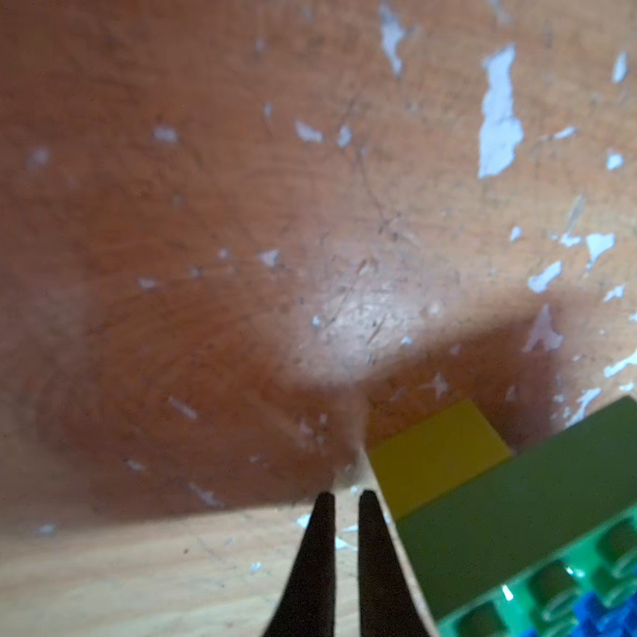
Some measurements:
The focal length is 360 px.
In the real world, the longest dimension of the yellow brick at pixel (x=435, y=457) is about 3.3 centimeters.
